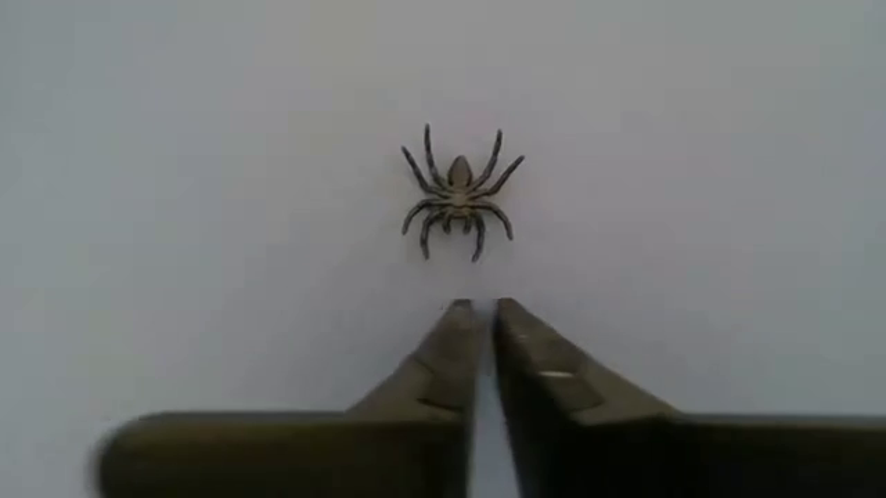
Q: Operator question: how far should I jog the arm left/right and up/down to center on the black spider at (x=460, y=208)?
A: 0.006 meters left and 0.025 meters up in the gripper's frame.
Q: What advance is still needed to bring the fingertips level with the black spider at (x=460, y=208)?
A: Around 0.012 meters forward.
